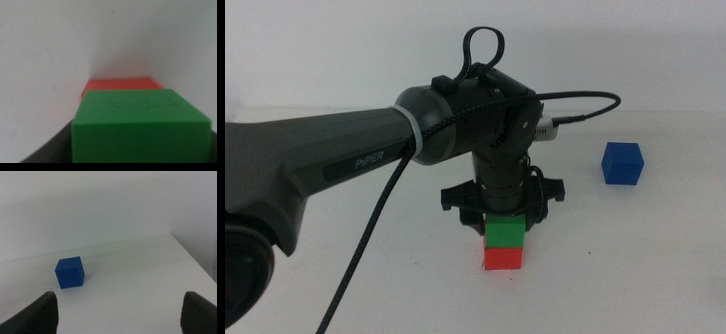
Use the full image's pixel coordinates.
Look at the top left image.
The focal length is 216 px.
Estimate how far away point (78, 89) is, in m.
0.171
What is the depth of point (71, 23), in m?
0.160
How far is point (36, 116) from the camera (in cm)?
17.2
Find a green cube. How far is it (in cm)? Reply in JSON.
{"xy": [140, 122], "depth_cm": 8.5}
